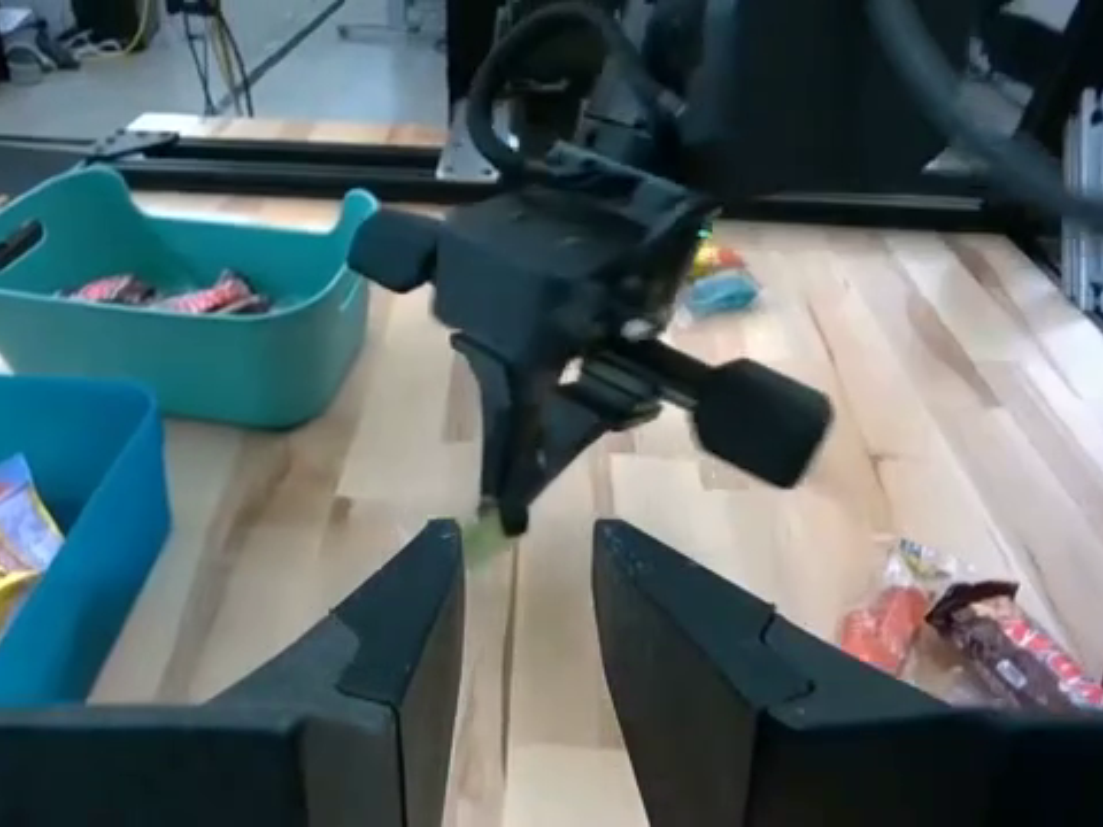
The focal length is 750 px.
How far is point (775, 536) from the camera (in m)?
0.336
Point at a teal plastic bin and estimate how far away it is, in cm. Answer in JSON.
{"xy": [237, 368], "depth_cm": 34.7}
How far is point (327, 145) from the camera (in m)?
0.644
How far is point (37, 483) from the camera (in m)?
0.336
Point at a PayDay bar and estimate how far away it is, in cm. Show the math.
Location: (1023, 665)
Edges: (988, 687), (1047, 632)
Size in pixels = √((1047 - 988)² + (687 - 632)²) = 81 px
Real size ≈ 2.9 cm
Depth = focal length × real size / size in pixels = 750 × 2.9 / 81 = 26.9 cm
